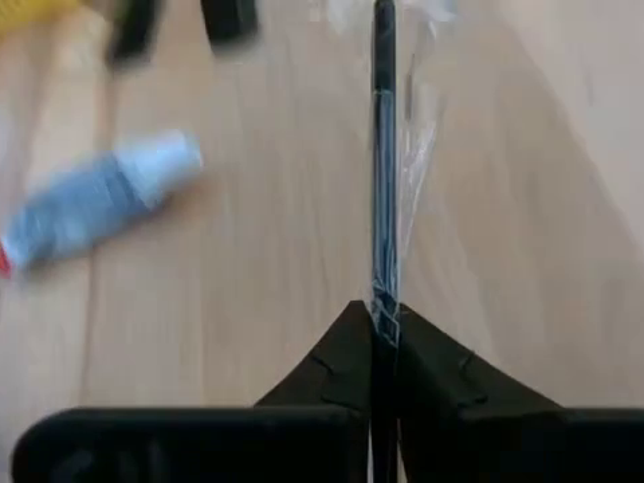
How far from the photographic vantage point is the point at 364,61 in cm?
18.8

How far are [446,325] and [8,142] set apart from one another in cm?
24.1

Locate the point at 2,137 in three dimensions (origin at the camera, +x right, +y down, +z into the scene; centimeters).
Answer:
(-17.2, -5.6, 23.6)

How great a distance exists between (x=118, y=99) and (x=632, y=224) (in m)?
0.23

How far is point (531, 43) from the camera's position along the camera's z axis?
167mm

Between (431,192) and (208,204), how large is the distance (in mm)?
87

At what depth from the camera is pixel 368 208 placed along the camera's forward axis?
0.15 m

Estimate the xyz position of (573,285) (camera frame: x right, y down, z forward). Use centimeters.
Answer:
(7.3, 1.3, 12.4)

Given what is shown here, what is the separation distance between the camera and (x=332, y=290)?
14.4 centimetres

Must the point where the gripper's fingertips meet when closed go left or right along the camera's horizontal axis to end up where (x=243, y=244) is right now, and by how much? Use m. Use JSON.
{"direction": "left", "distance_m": 0.042}

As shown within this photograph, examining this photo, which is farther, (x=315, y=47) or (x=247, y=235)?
(x=315, y=47)

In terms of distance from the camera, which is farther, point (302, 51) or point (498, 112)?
point (302, 51)

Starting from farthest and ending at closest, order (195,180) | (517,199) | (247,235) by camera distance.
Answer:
(195,180), (247,235), (517,199)

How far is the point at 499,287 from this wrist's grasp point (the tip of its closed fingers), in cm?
4.6

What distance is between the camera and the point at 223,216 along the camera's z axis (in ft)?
0.56

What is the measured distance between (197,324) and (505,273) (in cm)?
10.3

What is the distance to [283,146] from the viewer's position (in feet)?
0.58

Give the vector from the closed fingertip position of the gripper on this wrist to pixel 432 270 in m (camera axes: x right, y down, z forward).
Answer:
(0.022, -0.010, 0.029)

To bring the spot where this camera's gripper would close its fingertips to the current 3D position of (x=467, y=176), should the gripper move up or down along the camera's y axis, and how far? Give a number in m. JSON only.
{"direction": "up", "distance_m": 0.042}

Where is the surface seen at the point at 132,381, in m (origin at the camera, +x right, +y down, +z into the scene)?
(-0.065, 0.048, 0.150)

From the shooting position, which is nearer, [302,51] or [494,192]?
[494,192]

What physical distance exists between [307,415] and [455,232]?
0.383 ft

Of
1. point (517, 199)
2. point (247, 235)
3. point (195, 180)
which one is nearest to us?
point (517, 199)

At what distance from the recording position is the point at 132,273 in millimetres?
171

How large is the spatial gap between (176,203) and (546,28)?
0.16m

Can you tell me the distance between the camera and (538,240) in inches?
5.22

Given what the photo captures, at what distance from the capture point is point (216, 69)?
0.696ft
